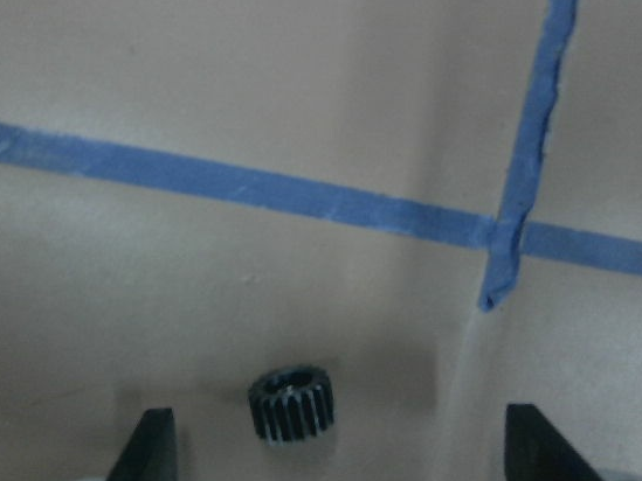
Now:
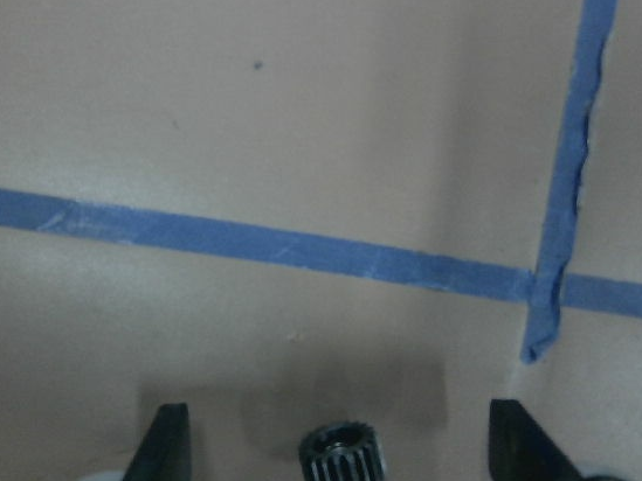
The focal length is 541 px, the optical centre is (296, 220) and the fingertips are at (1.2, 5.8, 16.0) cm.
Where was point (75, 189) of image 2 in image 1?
[23, 116]
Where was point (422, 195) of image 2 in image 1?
[386, 136]
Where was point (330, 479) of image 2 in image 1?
[278, 420]
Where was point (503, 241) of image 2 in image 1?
[466, 185]
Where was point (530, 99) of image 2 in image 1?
[501, 42]
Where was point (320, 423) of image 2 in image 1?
[273, 367]
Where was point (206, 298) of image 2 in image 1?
[159, 235]
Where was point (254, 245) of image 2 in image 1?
[211, 182]
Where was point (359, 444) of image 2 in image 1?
[309, 385]
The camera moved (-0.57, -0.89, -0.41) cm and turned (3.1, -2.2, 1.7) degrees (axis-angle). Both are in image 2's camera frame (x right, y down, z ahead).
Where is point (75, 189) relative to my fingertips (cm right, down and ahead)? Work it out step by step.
In image 1: (23, 116)
Lens distortion: small
Without the rotation = (23, 116) rotated by (-3.1, 2.2, -1.7) degrees = (48, 155)
Disparity in y = 155 - 189 = -34 px
Pixels from centre = 155 - 220 = -65 px
Depth = (focal length × move down - pixels from centre × move ahead) / disparity = (541 × (-0.89) - (-65) × (-0.41)) / (-34) = (-481.49 - 26.65) / (-34) = -508.14 / (-34) = 14.9 cm
Right of the camera = (x - centre x) × depth / focal length = (75 - 296) × 14.9 / 541 = -6.1 cm
Down from the camera = (y - centre y) × depth / focal length = (189 - 220) × 14.9 / 541 = -0.9 cm
From the fingertips = (right, down, depth) - fingertips = (-6.1, -0.9, 14.9) - (1.2, 5.8, 16.0) = (-7.3, -6.7, -1.1) cm
Is that point where the fingertips would close? no
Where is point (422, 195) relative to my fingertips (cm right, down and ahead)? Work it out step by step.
In image 1: (386, 136)
Lens distortion: small
Without the rotation = (386, 136) rotated by (-3.1, 2.2, -1.7) degrees = (405, 162)
Disparity in y = 162 - 195 = -33 px
Pixels from centre = 162 - 220 = -58 px
Depth = (focal length × move down - pixels from centre × move ahead) / disparity = (541 × (-0.89) - (-58) × (-0.41)) / (-33) = (-481.49 - 23.78) / (-33) = -505.27 / (-33) = 15.3 cm
Right of the camera = (x - centre x) × depth / focal length = (422 - 296) × 15.3 / 541 = 3.6 cm
Down from the camera = (y - centre y) × depth / focal length = (195 - 220) × 15.3 / 541 = -0.7 cm
From the fingertips = (right, down, depth) - fingertips = (3.6, -0.7, 15.3) - (1.2, 5.8, 16.0) = (2.4, -6.5, -0.7) cm
Is that point where the fingertips would close? no
